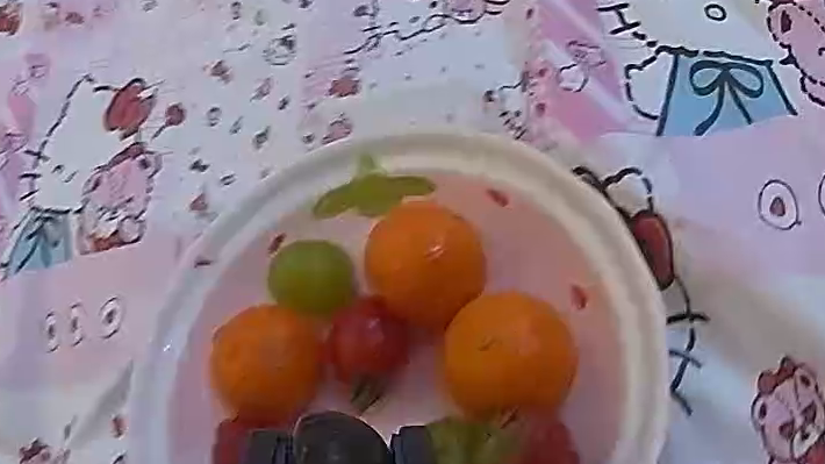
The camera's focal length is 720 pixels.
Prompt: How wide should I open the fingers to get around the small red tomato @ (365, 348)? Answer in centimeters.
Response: approx. 2.9 centimeters

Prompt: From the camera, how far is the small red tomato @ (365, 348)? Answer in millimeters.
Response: approx. 244 millimeters

